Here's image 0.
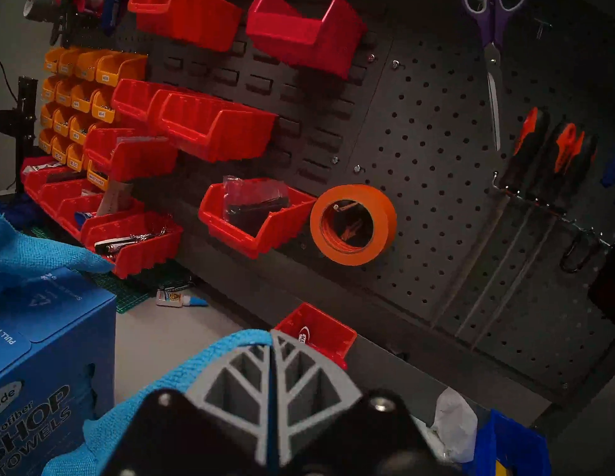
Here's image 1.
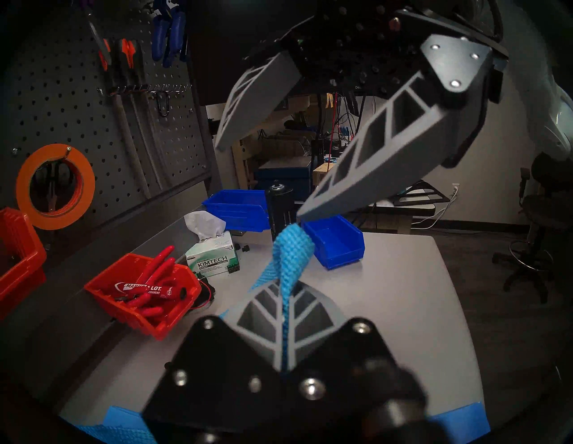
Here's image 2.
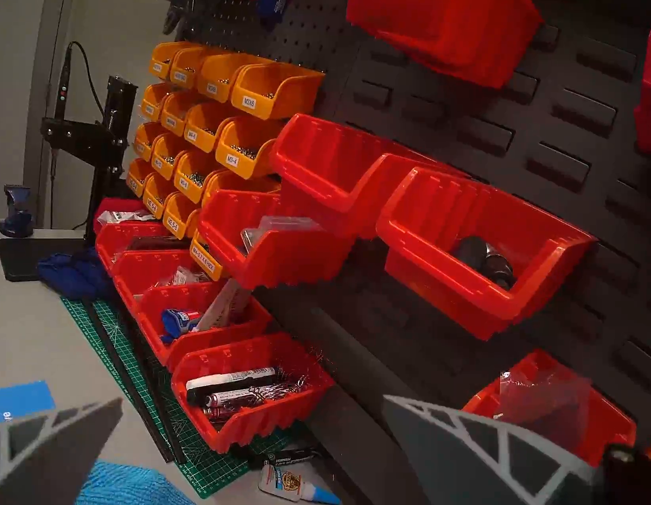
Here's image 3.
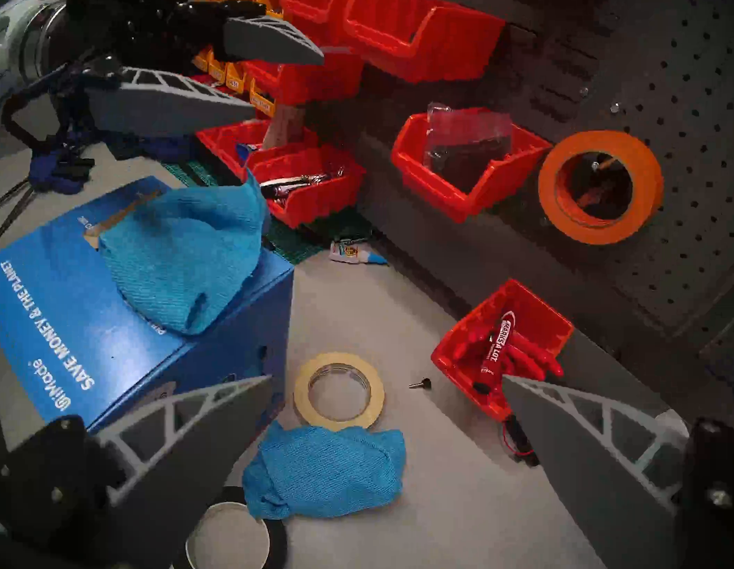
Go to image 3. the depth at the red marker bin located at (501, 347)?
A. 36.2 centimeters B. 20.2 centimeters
A. 36.2 centimeters
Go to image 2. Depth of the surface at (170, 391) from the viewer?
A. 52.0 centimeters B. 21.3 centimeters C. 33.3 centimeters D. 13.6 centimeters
A. 52.0 centimeters
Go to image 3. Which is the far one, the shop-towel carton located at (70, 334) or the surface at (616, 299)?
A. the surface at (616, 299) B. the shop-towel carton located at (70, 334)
A. the surface at (616, 299)
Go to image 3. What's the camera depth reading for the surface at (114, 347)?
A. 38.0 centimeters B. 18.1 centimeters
B. 18.1 centimeters
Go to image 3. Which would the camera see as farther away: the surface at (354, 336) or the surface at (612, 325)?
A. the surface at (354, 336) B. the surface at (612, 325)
A. the surface at (354, 336)
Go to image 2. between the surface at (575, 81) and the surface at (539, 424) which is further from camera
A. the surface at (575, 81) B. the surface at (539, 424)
A. the surface at (575, 81)
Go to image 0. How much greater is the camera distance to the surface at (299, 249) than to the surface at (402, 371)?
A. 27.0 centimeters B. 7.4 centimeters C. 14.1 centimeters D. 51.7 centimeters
B. 7.4 centimeters
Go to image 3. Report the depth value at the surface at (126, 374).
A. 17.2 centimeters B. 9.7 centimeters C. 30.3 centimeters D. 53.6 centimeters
A. 17.2 centimeters
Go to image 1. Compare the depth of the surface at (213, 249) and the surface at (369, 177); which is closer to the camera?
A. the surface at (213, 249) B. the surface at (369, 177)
B. the surface at (369, 177)
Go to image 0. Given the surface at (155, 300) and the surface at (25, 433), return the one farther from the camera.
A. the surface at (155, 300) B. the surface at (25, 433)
A. the surface at (155, 300)
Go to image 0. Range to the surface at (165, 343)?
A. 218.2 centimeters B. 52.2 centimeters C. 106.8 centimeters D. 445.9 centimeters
B. 52.2 centimeters
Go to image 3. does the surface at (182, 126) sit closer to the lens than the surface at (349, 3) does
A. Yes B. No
A. Yes
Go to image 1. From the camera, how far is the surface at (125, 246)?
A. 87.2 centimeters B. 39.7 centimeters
B. 39.7 centimeters
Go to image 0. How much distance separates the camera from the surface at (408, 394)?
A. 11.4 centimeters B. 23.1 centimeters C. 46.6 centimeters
C. 46.6 centimeters
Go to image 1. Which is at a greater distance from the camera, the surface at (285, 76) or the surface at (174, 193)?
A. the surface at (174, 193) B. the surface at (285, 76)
A. the surface at (174, 193)
